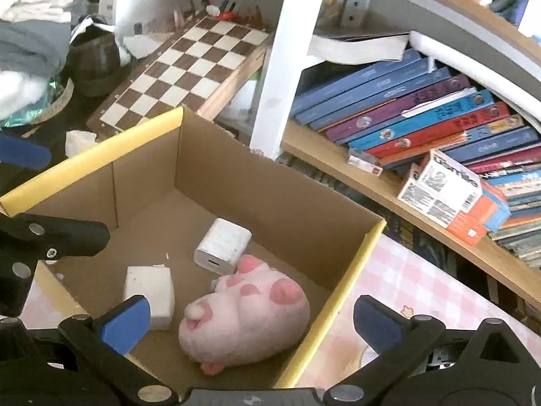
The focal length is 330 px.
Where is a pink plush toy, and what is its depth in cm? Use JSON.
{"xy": [254, 315], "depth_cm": 23.2}
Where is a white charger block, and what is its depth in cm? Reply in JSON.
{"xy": [220, 250], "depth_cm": 32.1}
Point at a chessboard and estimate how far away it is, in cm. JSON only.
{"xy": [206, 62], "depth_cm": 42.6}
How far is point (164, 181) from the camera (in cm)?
38.1
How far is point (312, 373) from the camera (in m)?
0.278
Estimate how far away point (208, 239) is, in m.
0.327
